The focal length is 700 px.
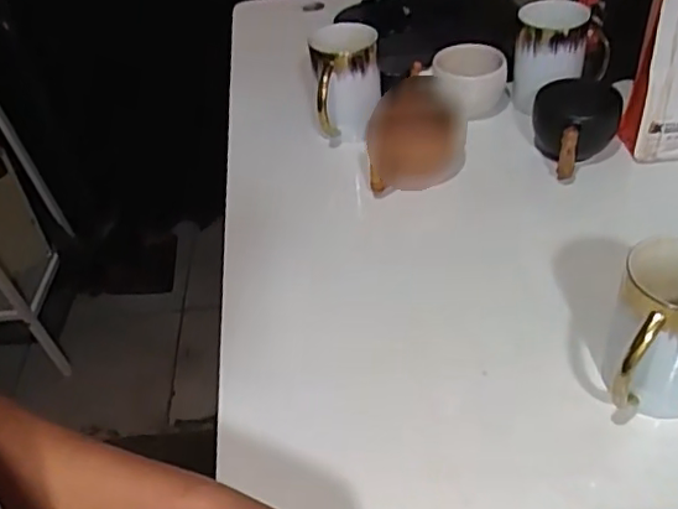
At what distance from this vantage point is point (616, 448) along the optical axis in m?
0.456

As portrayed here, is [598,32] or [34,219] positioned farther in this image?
[34,219]

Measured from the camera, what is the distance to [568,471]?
0.451m

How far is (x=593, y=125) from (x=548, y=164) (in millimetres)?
58

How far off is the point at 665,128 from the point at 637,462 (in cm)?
36.0

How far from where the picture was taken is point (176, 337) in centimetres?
194.5

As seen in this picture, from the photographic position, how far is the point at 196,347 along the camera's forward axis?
1913 mm

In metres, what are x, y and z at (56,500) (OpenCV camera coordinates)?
(-0.129, 0.113, 0.318)

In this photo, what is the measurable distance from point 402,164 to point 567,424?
11.43 inches

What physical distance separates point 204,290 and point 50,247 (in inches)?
16.42

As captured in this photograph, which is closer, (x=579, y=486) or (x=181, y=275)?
(x=579, y=486)

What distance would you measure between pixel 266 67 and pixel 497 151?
0.340 metres

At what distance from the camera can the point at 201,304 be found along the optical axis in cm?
193.3

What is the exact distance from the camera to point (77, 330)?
2.011 meters

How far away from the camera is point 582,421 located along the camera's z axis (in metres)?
0.475

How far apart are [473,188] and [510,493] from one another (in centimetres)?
31.9

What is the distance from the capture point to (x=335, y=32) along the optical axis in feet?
2.439

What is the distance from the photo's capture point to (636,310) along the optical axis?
429mm

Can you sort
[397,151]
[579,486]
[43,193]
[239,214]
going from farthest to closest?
[43,193] > [239,214] > [397,151] > [579,486]

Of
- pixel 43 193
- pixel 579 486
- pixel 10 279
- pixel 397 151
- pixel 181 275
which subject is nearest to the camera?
pixel 579 486

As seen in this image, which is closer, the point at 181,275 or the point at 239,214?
the point at 239,214

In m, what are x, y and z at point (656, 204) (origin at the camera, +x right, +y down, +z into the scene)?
(0.307, -0.048, 0.671)

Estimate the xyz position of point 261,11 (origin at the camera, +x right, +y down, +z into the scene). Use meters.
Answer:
(-0.113, -0.355, 1.025)
